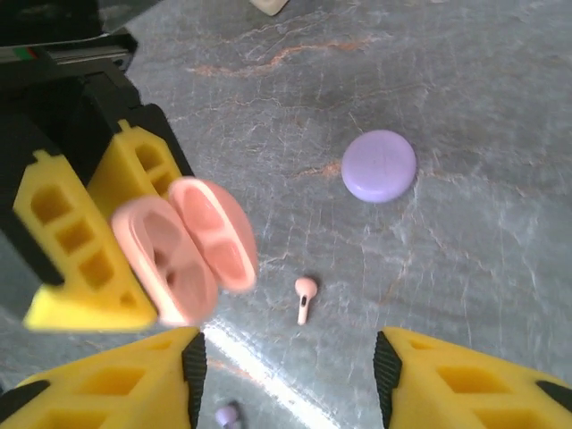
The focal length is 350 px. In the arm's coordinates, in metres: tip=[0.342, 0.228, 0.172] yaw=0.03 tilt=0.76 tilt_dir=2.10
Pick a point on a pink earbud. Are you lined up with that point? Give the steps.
Pink earbud: at (307, 288)
Spot straight below the gripper: (386, 305)
Gap right in the picture ≈ -0.052 m
Gap up in the picture ≈ 0.012 m
Picture right, in the arm's axes = (cos(yaw), sin(yaw)) = (cos(0.03), sin(0.03)) = (1.000, 0.030)
Picture up, in the arm's axes = (-sin(yaw), cos(yaw)) = (-0.030, 1.000)
Move = gap right · picture right + gap up · picture up = -0.052 · (1.000, 0.030) + 0.012 · (-0.030, 1.000) = (-0.052, 0.010) m
Target = tip + move = (0.342, 0.228) + (-0.052, 0.010) = (0.290, 0.238) m
Distance to move = √((-0.052)² + 0.010²) = 0.053 m
Lined up (within 0.02 m)? 0.053 ≥ 0.02, so no
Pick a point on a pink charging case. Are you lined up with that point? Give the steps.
Pink charging case: at (189, 245)
Spot straight below the gripper: (386, 305)
Gap right in the picture ≈ -0.044 m
Gap up in the picture ≈ 0.029 m
Picture right, in the arm's axes = (cos(yaw), sin(yaw)) = (cos(0.03), sin(0.03)) = (1.000, 0.030)
Picture up, in the arm's axes = (-sin(yaw), cos(yaw)) = (-0.030, 1.000)
Move = gap right · picture right + gap up · picture up = -0.044 · (1.000, 0.030) + 0.029 · (-0.030, 1.000) = (-0.045, 0.028) m
Target = tip + move = (0.342, 0.228) + (-0.045, 0.028) = (0.297, 0.256) m
Distance to move = √((-0.045)² + 0.028²) = 0.053 m
Lined up (within 0.02 m)? 0.053 ≥ 0.02, so no
